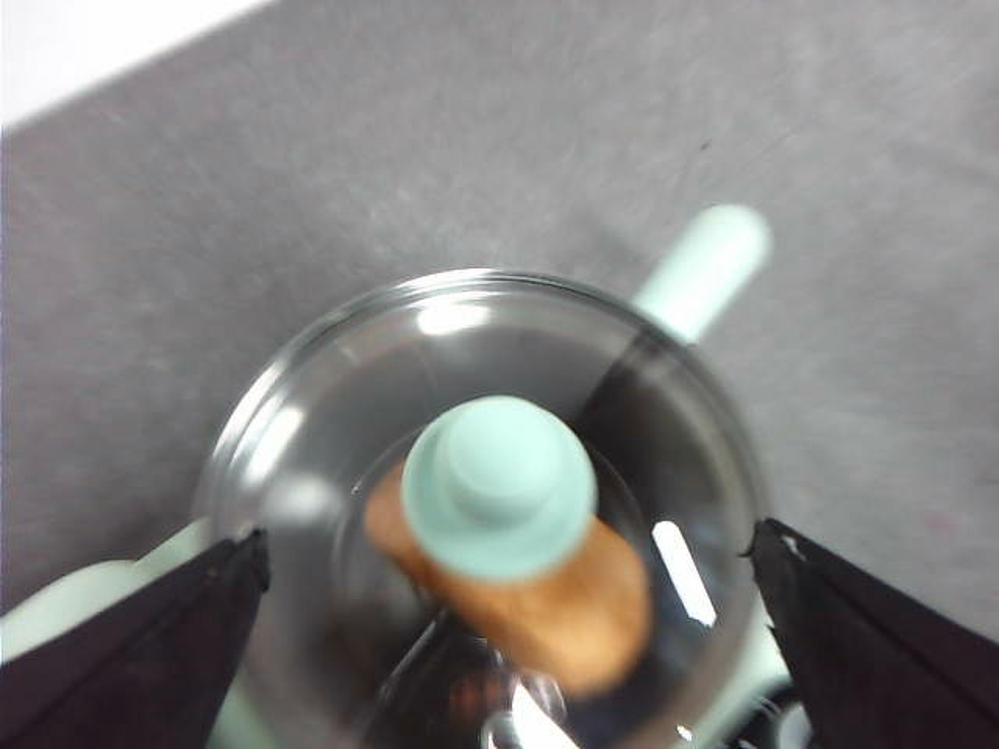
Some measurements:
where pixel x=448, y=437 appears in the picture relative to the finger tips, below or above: above
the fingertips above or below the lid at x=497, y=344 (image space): below
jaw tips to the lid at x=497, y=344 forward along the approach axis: 12.5 cm
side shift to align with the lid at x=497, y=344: left 0.6 cm
